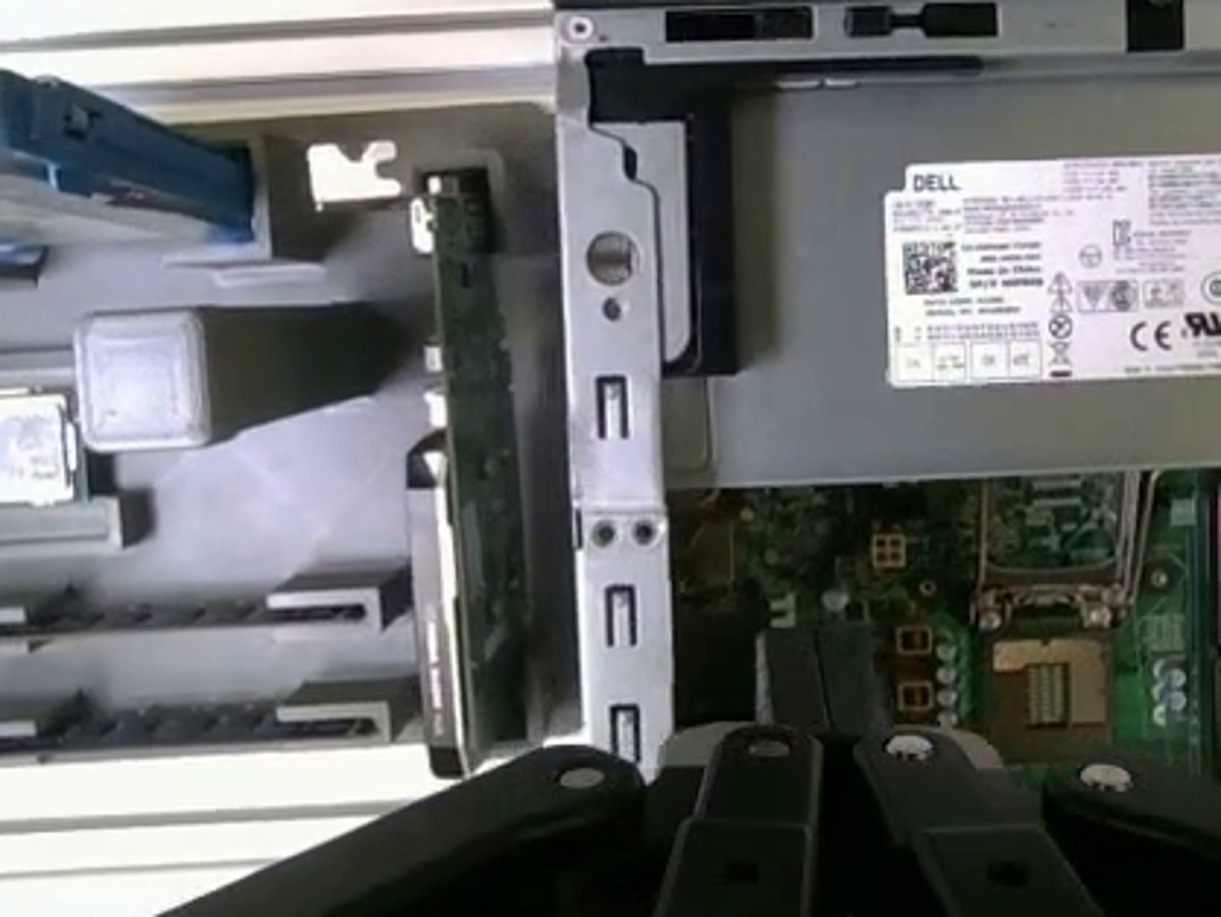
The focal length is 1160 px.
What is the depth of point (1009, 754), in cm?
37.2
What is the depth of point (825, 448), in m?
0.223
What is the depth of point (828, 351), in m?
0.222
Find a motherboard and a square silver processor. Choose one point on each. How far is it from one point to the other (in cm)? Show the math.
Motherboard: pixel (1207, 623), depth ≈ 36.7 cm
Square silver processor: pixel (18, 433), depth ≈ 35.7 cm
Offset across the image ≈ 38.0 cm
Depth offset = 36.7 - 35.7 = 1.0 cm
Distance = √(offset across the image² + depth offset²) = √(38.0² + 1.0²) = 38.0 cm
